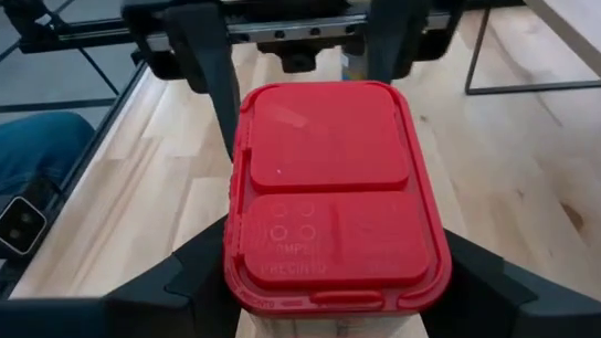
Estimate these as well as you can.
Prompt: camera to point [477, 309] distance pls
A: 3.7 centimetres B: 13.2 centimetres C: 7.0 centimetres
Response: C

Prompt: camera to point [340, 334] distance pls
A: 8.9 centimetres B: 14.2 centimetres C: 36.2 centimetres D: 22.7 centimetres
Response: A

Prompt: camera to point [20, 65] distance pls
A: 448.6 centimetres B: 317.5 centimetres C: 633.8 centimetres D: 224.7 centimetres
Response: D

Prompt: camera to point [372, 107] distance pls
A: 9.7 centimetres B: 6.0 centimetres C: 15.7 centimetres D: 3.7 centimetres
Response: A

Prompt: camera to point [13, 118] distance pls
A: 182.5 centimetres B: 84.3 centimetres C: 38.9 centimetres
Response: A

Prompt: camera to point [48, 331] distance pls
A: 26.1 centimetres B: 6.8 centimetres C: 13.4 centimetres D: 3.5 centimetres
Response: D

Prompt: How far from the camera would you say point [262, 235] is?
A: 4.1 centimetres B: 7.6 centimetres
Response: B

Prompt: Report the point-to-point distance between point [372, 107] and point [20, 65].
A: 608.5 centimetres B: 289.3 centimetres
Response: B

